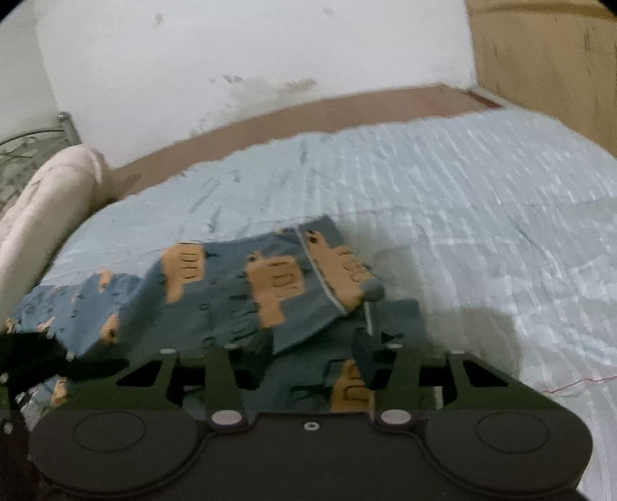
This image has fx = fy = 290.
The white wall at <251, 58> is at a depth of 101.4 centimeters.
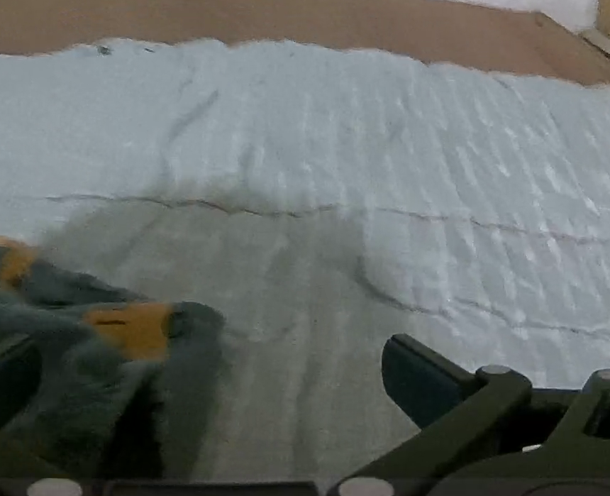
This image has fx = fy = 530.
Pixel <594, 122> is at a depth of 42.4 centimeters.
